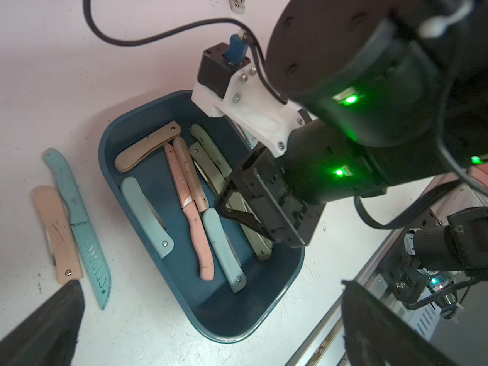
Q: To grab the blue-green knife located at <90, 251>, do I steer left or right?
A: left
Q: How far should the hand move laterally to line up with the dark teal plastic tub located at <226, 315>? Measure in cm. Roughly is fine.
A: right by 2cm
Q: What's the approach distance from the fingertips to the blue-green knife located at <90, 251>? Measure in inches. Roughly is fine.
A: approx. 5in
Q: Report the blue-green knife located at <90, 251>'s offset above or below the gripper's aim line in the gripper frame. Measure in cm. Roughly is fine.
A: down by 12cm
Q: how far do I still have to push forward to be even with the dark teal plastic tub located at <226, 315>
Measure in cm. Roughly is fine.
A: approx. 11cm
